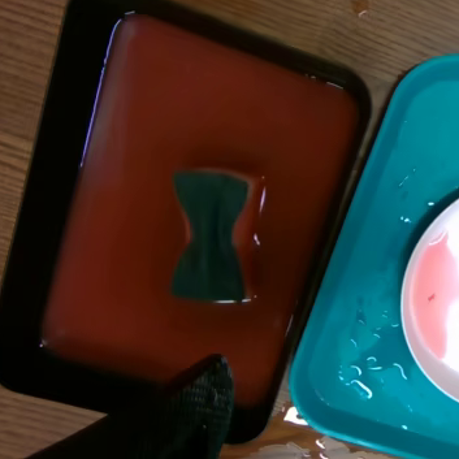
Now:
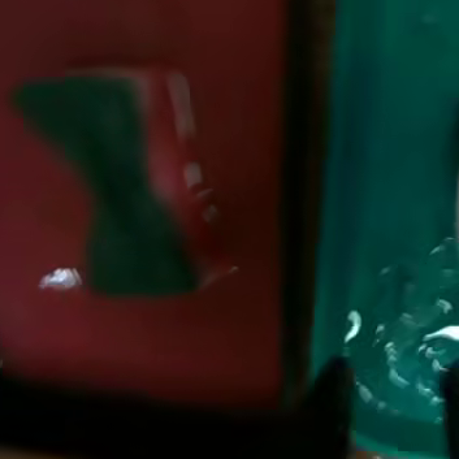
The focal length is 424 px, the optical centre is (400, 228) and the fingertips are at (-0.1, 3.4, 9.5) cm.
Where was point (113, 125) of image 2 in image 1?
[233, 201]
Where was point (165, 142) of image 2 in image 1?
[249, 218]
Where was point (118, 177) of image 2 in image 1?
[220, 231]
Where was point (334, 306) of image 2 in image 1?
[316, 327]
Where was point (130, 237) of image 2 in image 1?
[213, 266]
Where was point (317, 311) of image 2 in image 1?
[307, 329]
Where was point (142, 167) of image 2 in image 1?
[236, 229]
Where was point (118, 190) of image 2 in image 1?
[217, 238]
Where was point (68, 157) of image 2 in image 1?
[193, 214]
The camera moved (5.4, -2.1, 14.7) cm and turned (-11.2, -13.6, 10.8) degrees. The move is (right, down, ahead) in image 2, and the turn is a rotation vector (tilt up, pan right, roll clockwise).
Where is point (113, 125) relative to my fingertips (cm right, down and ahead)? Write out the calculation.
Match in image 1: (233, 201)
Lens distortion: small
With the camera's turn undone = (233, 201) rotated by (11.2, 13.6, -10.8) degrees = (329, 142)
Parallax in x = 329 - 113 = 216 px
Pixels from centre = 329 - 400 = -71 px
Depth = (focal length · move right - pixels from centre · move ahead) / parallax = (424 · 5.4 - (-71) · 14.7) / 216 = (2289.6 - (-1043.7)) / 216 = 3333.3 / 216 = 15.4 cm
Right of the camera = (x - centre x) · depth / focal length = (113 - 400) · 15.4 / 424 = -10.4 cm
Down from the camera = (y - centre y) · depth / focal length = (125 - 228) · 15.4 / 424 = -3.7 cm
From the fingertips = (right, down, depth) - fingertips = (-10.4, -3.7, 15.4) - (-0.1, 3.4, 9.5) = (-10.3, -7.1, 5.9) cm
If I closed now, would that point be between the fingertips? no
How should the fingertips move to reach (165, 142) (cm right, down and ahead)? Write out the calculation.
Match in image 1: (249, 218)
Lens distortion: small
With the camera's turn undone = (249, 218) rotated by (11.2, 13.6, -10.8) degrees = (347, 155)
Parallax in x = 347 - 165 = 182 px
Pixels from centre = 347 - 400 = -53 px
Depth = (focal length · move right - pixels from centre · move ahead) / parallax = (424 · 5.4 - (-53) · 14.7) / 182 = (2289.6 - (-779.1)) / 182 = 3068.7 / 182 = 16.9 cm
Right of the camera = (x - centre x) · depth / focal length = (165 - 400) · 16.9 / 424 = -9.4 cm
Down from the camera = (y - centre y) · depth / focal length = (142 - 228) · 16.9 / 424 = -3.4 cm
From the fingertips = (right, down, depth) - fingertips = (-9.4, -3.4, 16.9) - (-0.1, 3.4, 9.5) = (-9.3, -6.8, 7.4) cm
If I closed now, would that point be between the fingertips? no
